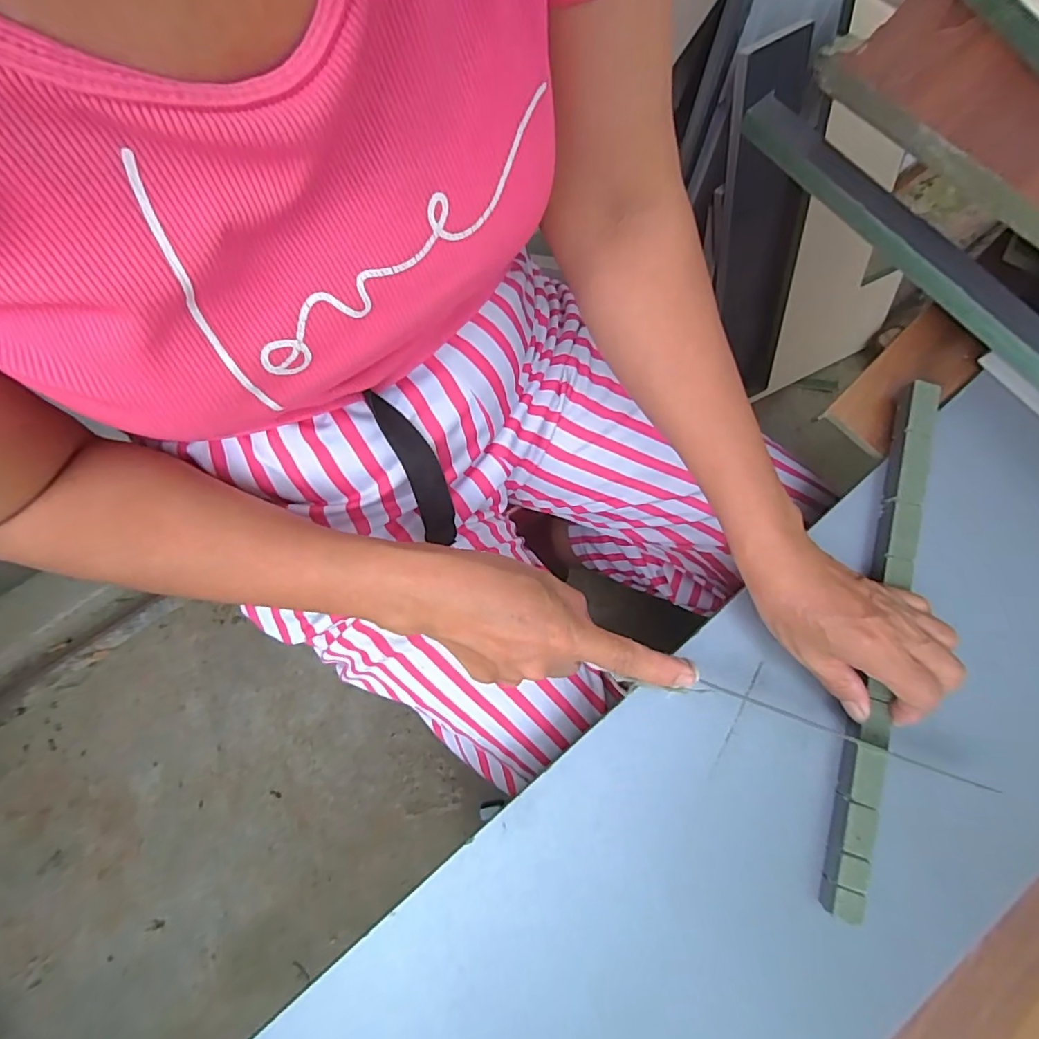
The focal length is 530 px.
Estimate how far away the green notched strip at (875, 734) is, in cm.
33.4
